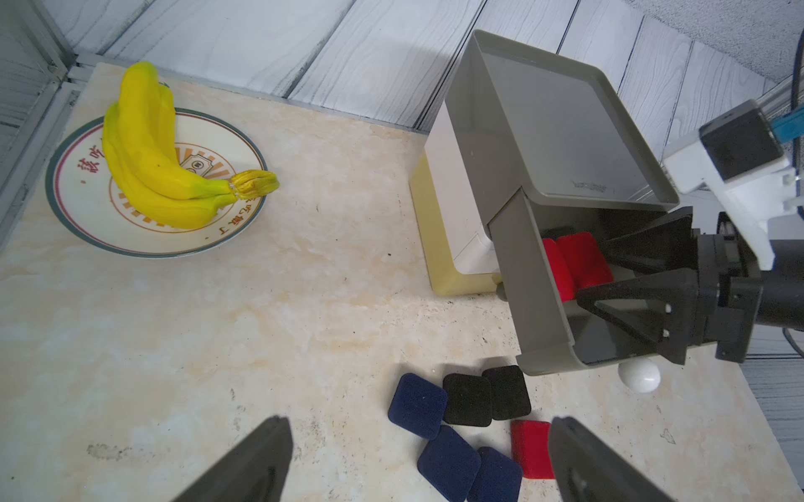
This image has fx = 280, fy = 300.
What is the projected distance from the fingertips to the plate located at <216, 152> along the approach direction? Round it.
13 inches forward.
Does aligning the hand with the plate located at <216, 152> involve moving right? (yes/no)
No.
